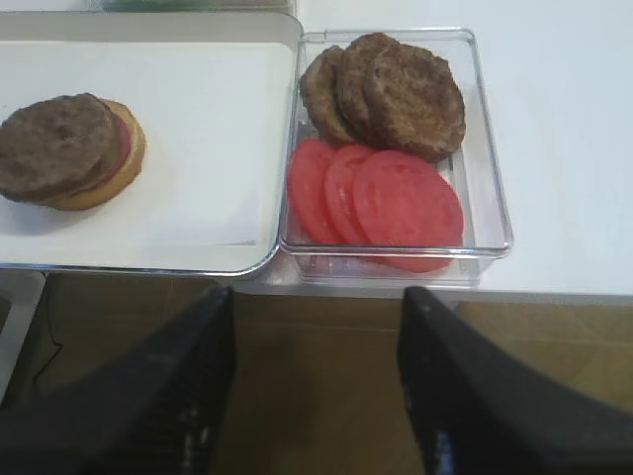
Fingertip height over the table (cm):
17.7
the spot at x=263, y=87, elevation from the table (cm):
0.0
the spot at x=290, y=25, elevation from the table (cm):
1.7
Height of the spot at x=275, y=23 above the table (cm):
1.6
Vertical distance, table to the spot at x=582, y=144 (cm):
0.0
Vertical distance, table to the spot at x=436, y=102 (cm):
3.1
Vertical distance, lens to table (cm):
29.6
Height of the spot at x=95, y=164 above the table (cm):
4.0
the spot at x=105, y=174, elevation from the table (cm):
2.8
